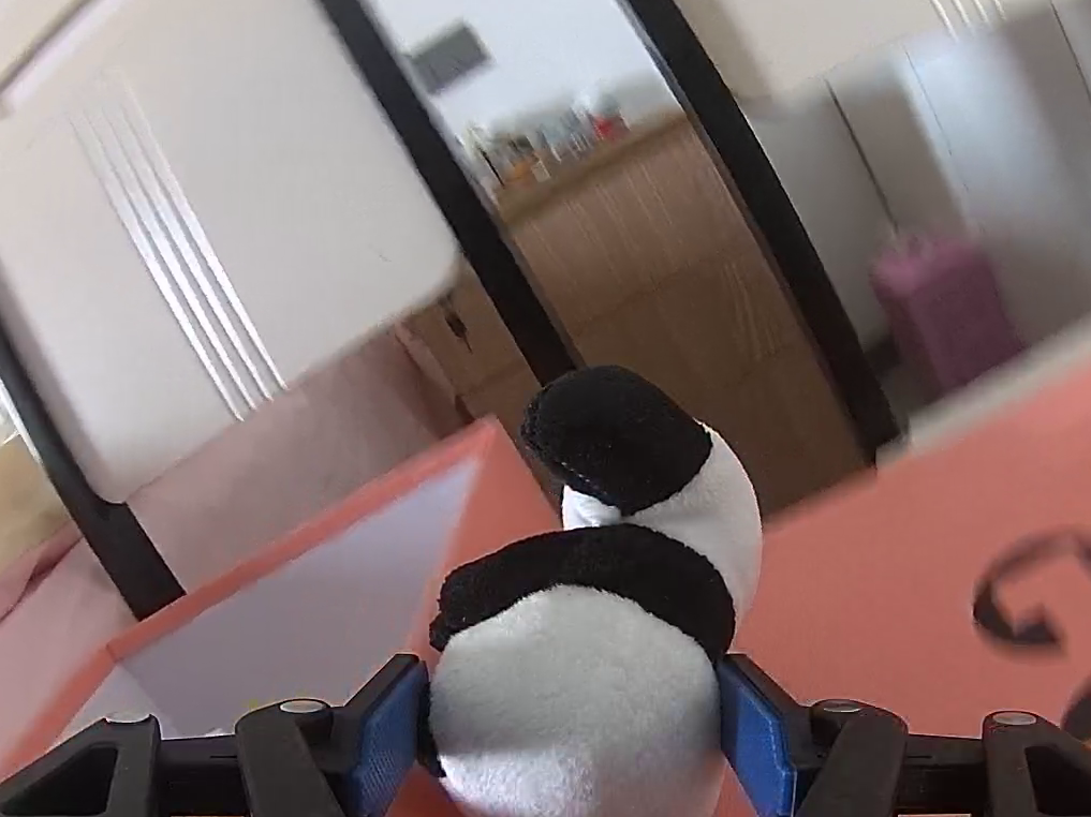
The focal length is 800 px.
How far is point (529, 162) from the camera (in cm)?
108.9
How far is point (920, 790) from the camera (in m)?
0.083
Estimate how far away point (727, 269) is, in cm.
83.8
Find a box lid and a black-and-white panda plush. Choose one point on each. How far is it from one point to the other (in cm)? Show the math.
Box lid: at (1082, 529), depth ~ 20.5 cm
Black-and-white panda plush: at (589, 679), depth ~ 11.8 cm
Gap in the image plane ~ 15.0 cm
Depth gap = 20.5 - 11.8 = 8.7 cm
Straight-line distance = sqrt(gap in the image plane**2 + depth gap**2) = sqrt(15.0**2 + 8.7**2) = 17.3 cm
